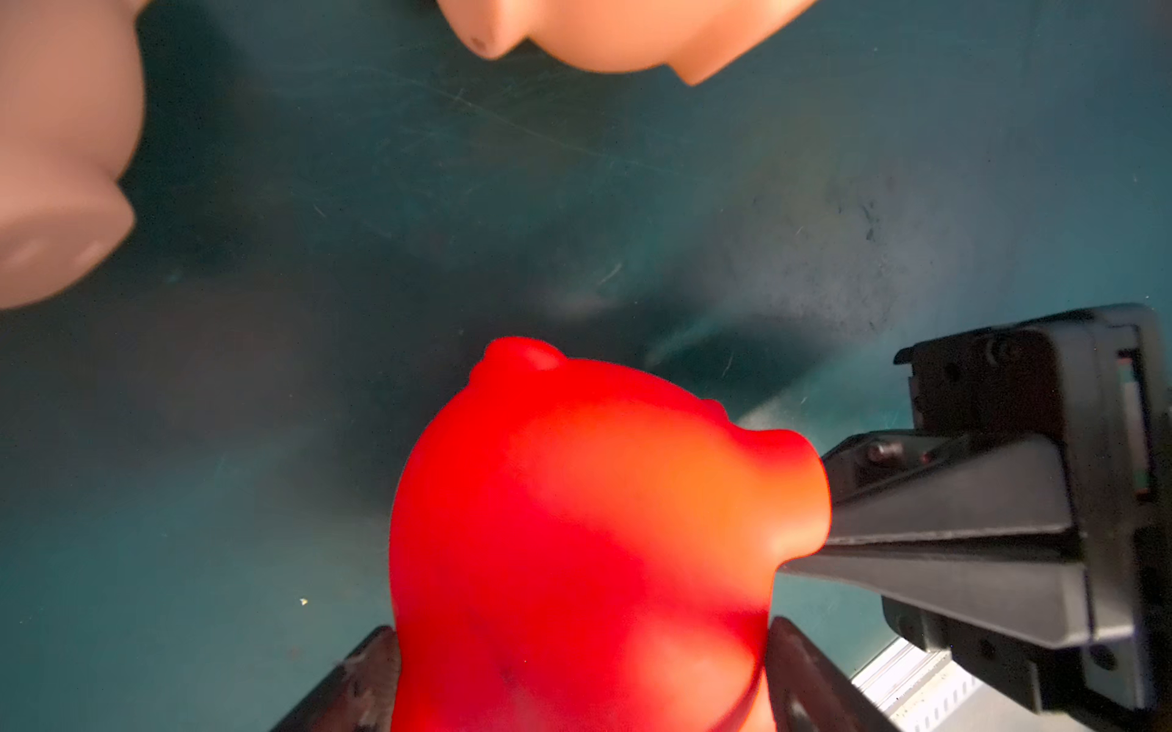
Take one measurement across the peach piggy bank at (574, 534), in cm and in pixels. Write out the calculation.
Physical size ≈ 10.1 cm
Opposite edges: (390, 534), (826, 534)
Size in pixels = 826 - 390 = 436 px
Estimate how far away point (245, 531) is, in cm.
13.7
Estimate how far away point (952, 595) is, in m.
0.108
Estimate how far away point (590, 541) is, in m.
0.083
